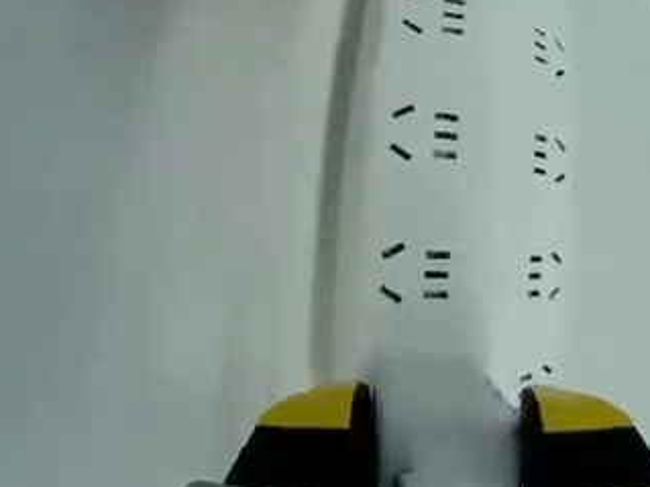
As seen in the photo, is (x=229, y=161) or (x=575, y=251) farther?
(x=575, y=251)

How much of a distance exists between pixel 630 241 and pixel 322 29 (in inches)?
7.53

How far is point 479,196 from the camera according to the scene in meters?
0.139

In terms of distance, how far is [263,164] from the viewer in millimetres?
154

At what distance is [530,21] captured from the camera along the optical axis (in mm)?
143

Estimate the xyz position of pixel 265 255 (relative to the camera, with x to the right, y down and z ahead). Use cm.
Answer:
(-2.2, 0.5, 15.6)

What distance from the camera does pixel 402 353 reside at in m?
0.136

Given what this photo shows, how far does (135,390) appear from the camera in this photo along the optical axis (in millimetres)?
148

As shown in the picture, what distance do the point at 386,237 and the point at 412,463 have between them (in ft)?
0.233

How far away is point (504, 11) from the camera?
14.0 cm

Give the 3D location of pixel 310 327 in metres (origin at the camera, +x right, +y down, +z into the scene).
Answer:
(-0.006, 0.031, 0.160)

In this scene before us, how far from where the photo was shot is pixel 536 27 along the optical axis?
0.475 ft

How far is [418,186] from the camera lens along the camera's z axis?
5.39 inches

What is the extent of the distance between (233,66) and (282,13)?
0.095 ft

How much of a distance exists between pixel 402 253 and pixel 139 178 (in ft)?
0.318

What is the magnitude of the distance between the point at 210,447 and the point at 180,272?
0.225 feet

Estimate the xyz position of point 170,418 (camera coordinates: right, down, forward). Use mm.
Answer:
(-64, 67, 150)

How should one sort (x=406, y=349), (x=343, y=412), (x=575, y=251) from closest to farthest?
(x=343, y=412)
(x=406, y=349)
(x=575, y=251)

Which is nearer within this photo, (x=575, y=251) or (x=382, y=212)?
(x=382, y=212)

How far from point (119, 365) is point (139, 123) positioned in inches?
3.45

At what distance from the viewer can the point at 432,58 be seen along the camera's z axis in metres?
0.137

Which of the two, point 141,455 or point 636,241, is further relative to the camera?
point 636,241

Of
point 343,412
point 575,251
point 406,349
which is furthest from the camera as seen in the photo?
point 575,251
